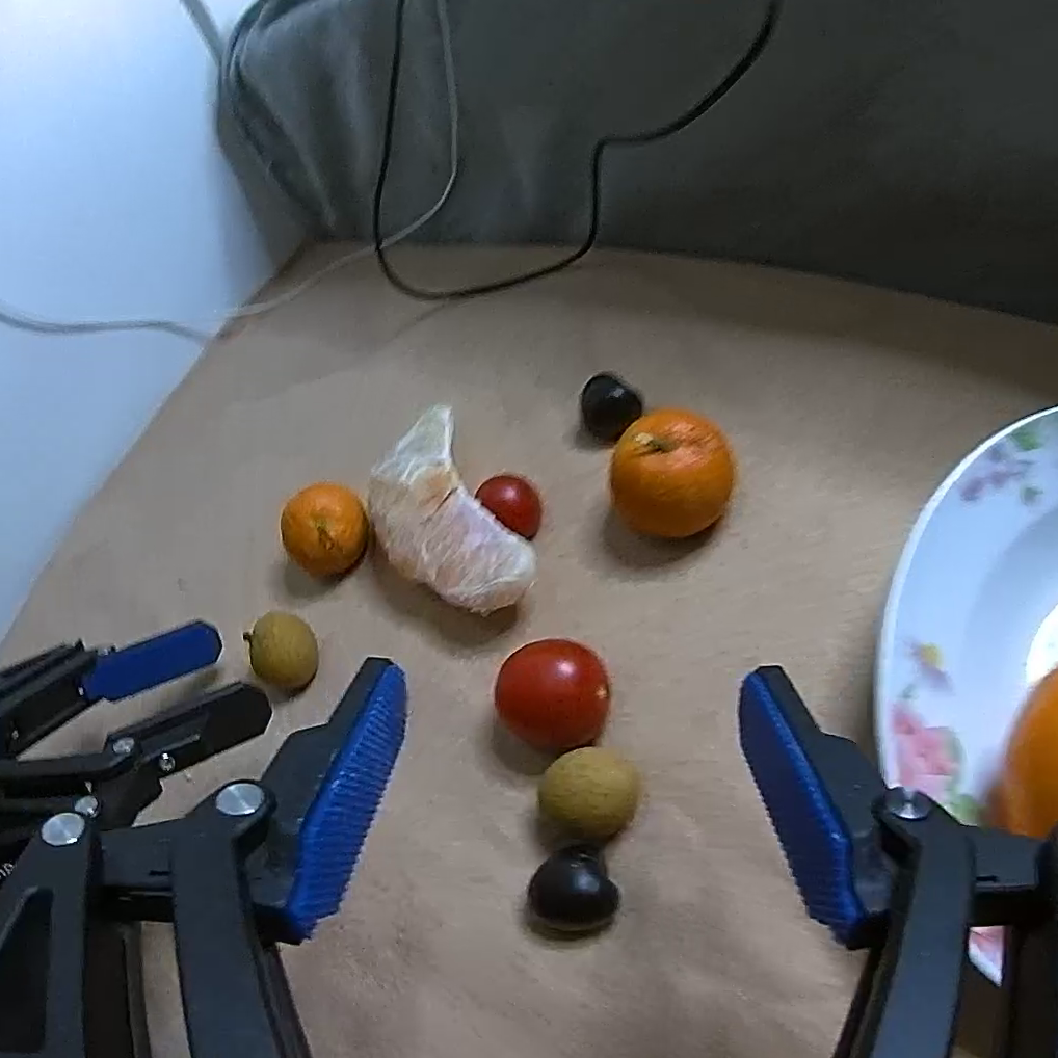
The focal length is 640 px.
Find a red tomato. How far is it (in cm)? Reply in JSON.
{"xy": [552, 682], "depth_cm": 16.9}
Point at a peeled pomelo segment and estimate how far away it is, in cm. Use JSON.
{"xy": [431, 527], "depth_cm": 21.7}
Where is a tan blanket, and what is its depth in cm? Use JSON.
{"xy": [466, 1048], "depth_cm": 12.8}
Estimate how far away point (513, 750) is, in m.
0.185
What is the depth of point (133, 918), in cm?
5.9
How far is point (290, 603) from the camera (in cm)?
25.1
